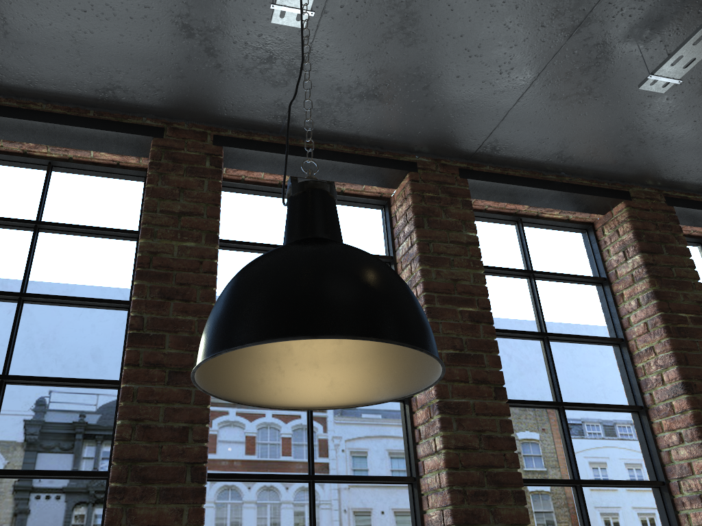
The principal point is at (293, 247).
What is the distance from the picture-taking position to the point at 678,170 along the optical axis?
10.3 ft

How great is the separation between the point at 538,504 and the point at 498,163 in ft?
5.27

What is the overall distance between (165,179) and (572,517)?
2272 mm

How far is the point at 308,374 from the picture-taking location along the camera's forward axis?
153cm

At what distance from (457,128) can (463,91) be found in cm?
25

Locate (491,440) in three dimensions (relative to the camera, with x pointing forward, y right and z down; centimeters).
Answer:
(237, 78, 76)

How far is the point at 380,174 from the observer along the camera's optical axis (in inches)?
116

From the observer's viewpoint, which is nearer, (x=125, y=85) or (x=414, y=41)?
(x=414, y=41)

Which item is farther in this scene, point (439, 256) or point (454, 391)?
point (439, 256)

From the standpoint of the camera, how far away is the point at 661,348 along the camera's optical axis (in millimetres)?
2847

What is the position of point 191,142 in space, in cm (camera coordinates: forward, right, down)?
(270, -46, -47)

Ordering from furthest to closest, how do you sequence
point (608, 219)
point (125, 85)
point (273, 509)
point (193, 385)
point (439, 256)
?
1. point (608, 219)
2. point (439, 256)
3. point (125, 85)
4. point (273, 509)
5. point (193, 385)

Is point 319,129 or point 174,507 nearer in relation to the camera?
point 174,507

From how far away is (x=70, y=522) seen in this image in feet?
7.07

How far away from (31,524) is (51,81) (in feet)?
5.62

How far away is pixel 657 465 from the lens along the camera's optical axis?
2.79 m

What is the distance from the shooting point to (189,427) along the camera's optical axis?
7.00ft

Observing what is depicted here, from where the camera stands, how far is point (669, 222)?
10.5ft

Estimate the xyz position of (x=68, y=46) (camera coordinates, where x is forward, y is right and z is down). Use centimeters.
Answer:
(235, -88, -78)

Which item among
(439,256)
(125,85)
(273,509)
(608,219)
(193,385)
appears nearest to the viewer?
(193,385)

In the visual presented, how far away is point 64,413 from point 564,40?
7.93 feet

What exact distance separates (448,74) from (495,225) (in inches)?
42.1

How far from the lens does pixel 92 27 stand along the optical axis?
227 cm
